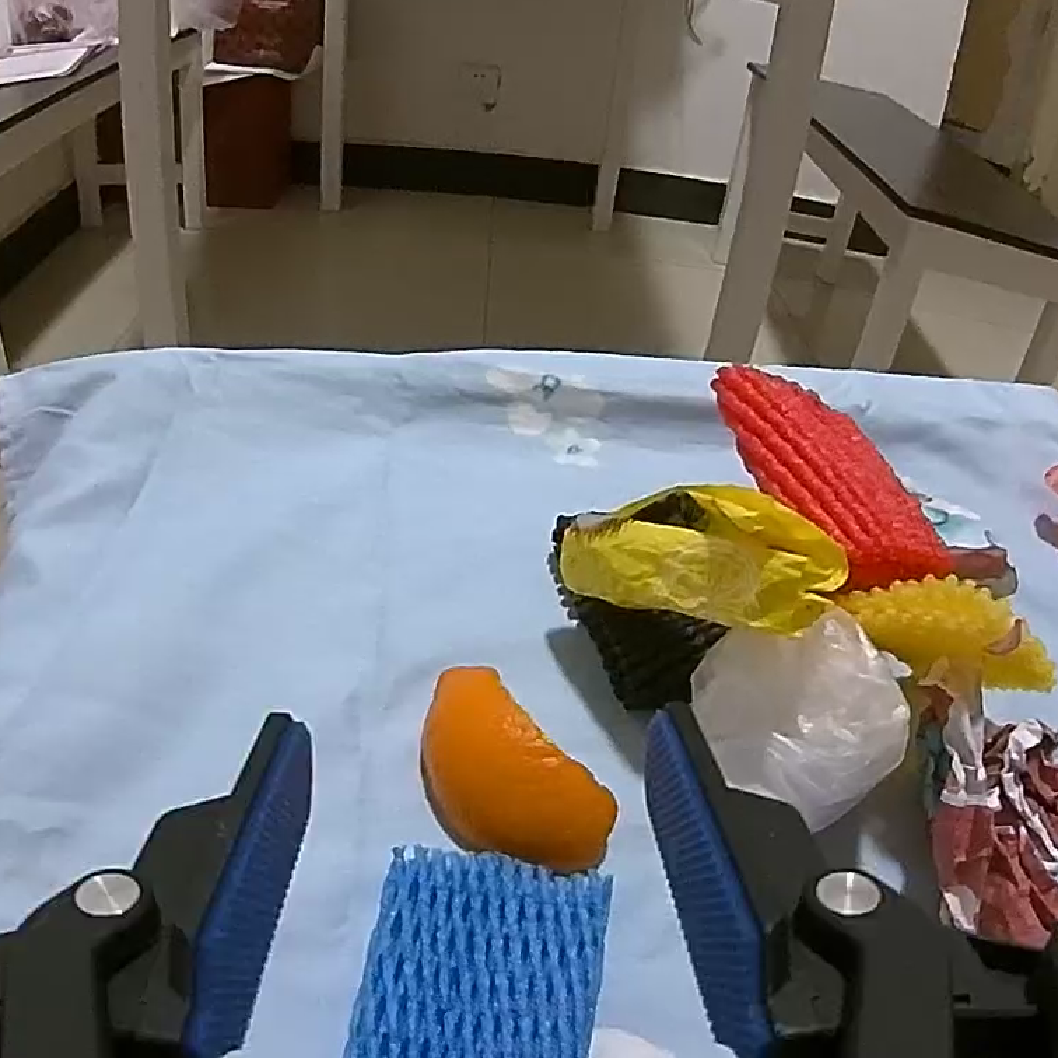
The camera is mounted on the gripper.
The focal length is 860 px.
Looking at the light blue cloth at pixel <237, 536> and the white plastic bag at pixel <805, 720>, the camera sits closer to the white plastic bag.
In reality, the yellow bag at pixel <720, 554> is 34 mm wide.
In the real scene, the white plastic bag at pixel <805, 720> and the yellow bag at pixel <720, 554> are separated by 47 mm, point to point.
